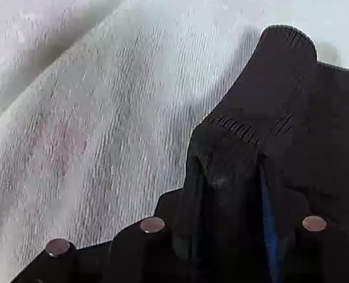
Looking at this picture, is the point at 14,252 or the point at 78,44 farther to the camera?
the point at 78,44

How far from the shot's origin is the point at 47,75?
7.07 inches

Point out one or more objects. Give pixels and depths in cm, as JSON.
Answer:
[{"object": "white textured cover", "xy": [127, 25], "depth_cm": 18.9}]

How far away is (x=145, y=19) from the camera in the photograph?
19.0 cm

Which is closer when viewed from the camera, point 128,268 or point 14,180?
point 128,268

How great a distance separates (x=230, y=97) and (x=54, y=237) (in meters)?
0.115

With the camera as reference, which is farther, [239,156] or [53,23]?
[53,23]

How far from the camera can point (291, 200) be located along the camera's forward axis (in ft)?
0.297

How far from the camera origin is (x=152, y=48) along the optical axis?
181mm

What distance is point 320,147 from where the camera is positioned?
5.78 inches

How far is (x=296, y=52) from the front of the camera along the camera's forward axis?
0.480 feet

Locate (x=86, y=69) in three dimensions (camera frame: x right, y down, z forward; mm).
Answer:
(-54, -42, 179)

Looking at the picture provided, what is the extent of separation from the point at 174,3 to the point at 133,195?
0.421 feet

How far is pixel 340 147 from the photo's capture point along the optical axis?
14.6 cm

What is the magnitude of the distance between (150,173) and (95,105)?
5.0 centimetres

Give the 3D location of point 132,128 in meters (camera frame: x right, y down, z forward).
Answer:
(-0.023, -0.007, 0.165)

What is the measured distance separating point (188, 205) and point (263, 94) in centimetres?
7.2

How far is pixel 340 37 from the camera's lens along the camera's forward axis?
17.6 centimetres
